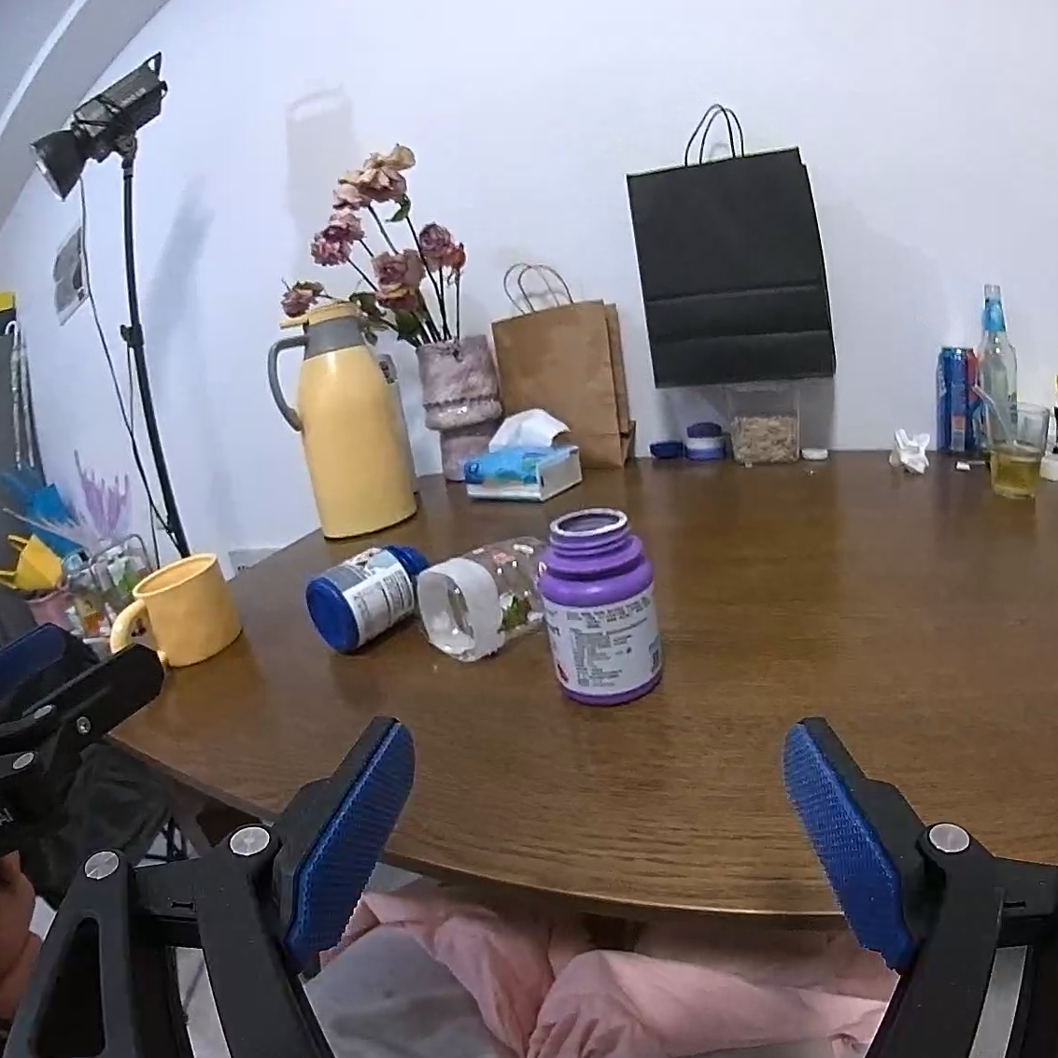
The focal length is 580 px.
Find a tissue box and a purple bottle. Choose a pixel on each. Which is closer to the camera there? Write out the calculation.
Tissue box: pixel (512, 474), depth ~ 73.5 cm
Purple bottle: pixel (595, 567), depth ~ 29.0 cm
Compare the depths: 29.0 < 73.5
Closer to the camera: purple bottle
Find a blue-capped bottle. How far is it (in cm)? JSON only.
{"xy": [994, 356], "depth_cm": 65.9}
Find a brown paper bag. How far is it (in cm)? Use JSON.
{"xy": [558, 356], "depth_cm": 84.9}
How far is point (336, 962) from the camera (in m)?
0.321
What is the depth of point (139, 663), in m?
0.132
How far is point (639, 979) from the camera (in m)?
0.275
